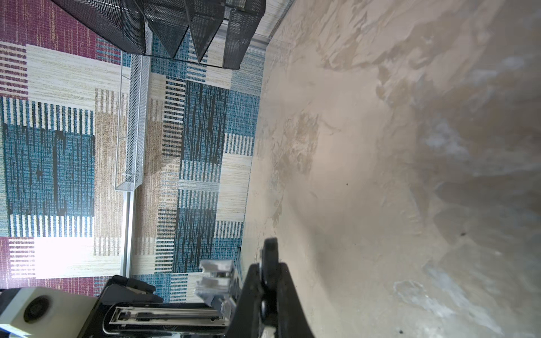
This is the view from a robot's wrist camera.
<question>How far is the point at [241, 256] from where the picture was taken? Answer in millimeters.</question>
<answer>690</answer>
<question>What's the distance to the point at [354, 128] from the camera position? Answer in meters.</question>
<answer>0.179</answer>
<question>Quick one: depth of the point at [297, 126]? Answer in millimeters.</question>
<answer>306</answer>
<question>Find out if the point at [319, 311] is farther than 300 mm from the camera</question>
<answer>nope</answer>
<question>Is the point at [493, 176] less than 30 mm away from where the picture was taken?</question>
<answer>nope</answer>
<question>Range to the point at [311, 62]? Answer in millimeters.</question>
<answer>282</answer>
